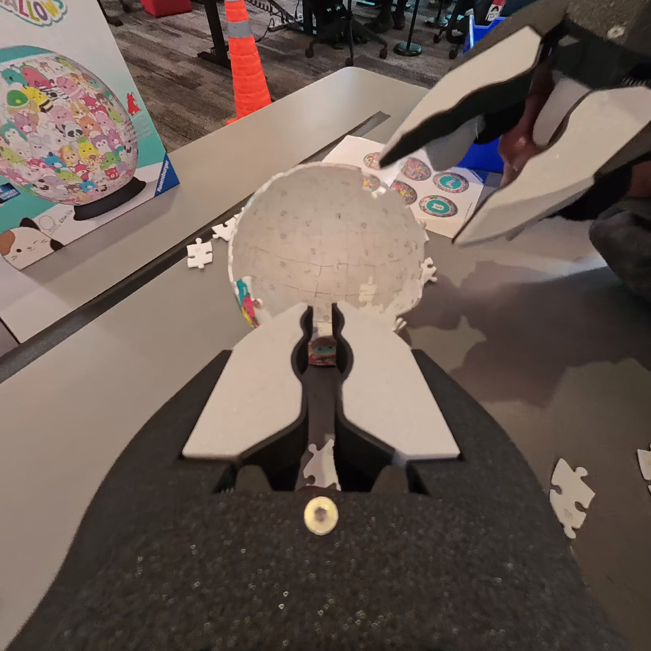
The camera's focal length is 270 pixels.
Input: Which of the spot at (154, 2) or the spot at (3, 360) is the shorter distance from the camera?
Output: The spot at (3, 360)
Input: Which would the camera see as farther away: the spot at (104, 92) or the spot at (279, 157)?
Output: The spot at (279, 157)
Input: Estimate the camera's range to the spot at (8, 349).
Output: 0.230 meters
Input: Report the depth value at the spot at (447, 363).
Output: 0.228 meters
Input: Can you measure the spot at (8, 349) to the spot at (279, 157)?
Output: 0.359 meters
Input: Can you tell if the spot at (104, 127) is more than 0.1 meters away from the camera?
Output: Yes
